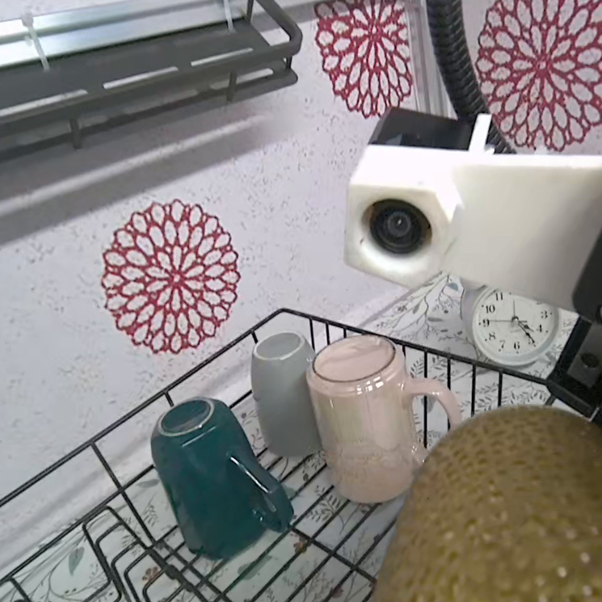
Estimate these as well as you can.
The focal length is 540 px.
Operator: If the dark teal mug at <229, 502> were moved halfway toward the tall glossy pink ceramic mug at <364, 387>, would it then be right of the tall glossy pink ceramic mug at <364, 387> in the camera's view? Answer in JSON.
Robot: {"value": "no"}
Operator: If the dark teal mug at <229, 502> and the tall glossy pink ceramic mug at <364, 387> traded places, would the tall glossy pink ceramic mug at <364, 387> then be on the right or left of the dark teal mug at <229, 502> in the photo? Answer in JSON.
Robot: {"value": "left"}
